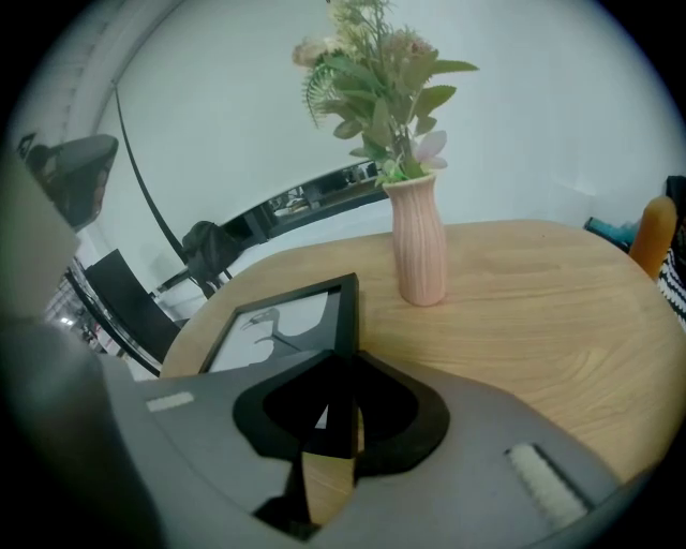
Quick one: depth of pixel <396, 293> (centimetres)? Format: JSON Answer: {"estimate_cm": 20.5}
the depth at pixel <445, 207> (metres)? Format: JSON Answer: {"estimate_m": 0.609}
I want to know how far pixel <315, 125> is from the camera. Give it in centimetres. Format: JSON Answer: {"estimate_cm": 60.4}
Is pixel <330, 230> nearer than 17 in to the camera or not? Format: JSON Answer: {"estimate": false}
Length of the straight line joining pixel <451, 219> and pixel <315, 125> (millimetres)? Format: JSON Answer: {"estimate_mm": 764}
